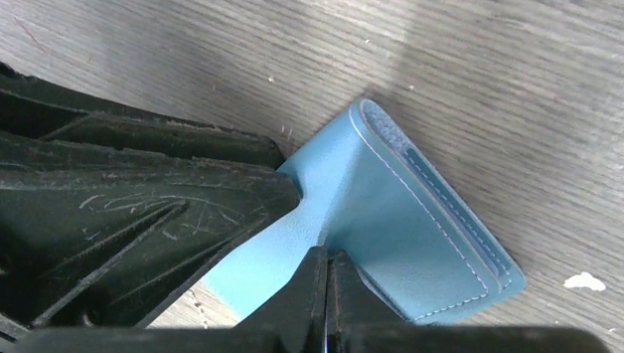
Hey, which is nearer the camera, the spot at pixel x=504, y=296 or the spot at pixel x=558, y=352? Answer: The spot at pixel x=558, y=352.
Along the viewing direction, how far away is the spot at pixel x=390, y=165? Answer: 4.9 in.
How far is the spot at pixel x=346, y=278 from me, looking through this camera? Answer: 4.2 in.
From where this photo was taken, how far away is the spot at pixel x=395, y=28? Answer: 4.7 in.
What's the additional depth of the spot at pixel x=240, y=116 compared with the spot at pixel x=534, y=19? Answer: 2.0 in.
